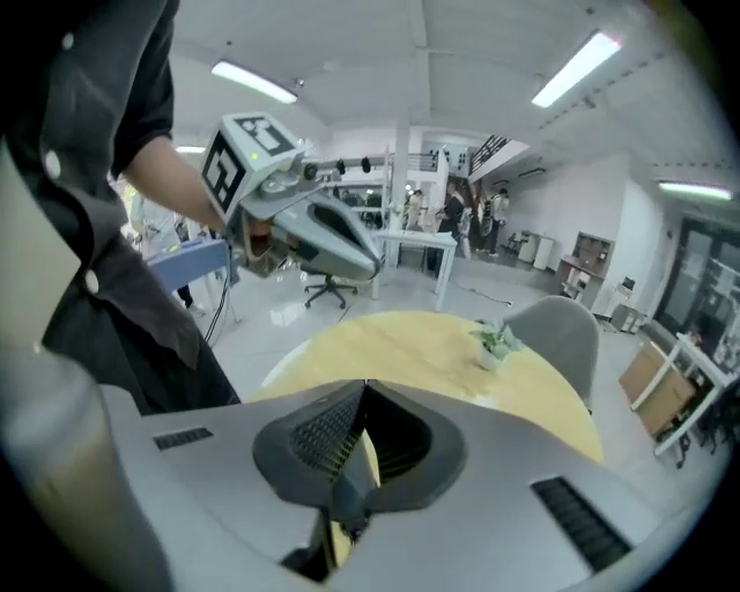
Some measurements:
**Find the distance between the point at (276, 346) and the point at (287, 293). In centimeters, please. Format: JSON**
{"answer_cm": 106}

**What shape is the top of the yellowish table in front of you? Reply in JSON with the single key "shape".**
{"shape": "round"}

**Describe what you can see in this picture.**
A gripper faces a table with a small potted plant on it, while a person in dark clothes holds another gripper-like device with black-and-white markers to the left, in a bright, open room with people in the background.

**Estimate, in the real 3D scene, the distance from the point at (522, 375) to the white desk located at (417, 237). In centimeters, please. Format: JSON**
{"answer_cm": 165}

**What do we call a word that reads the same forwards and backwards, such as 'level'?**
It is called a palindrome.

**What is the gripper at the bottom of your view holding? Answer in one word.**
Nothing

